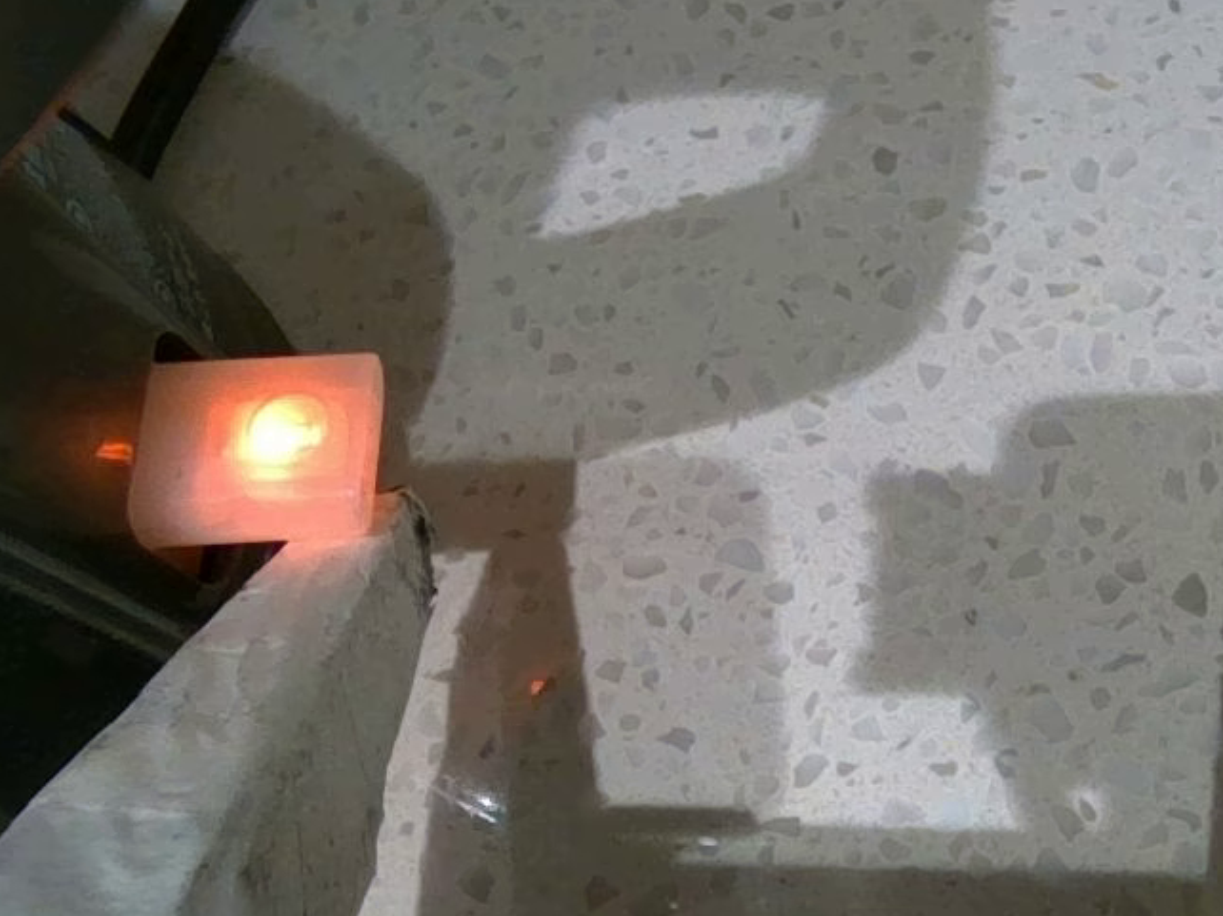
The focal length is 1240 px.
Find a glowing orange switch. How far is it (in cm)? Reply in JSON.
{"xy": [261, 427], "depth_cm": 11.7}
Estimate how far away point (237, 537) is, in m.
0.118
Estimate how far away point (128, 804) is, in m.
0.087
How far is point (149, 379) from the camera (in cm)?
11.7
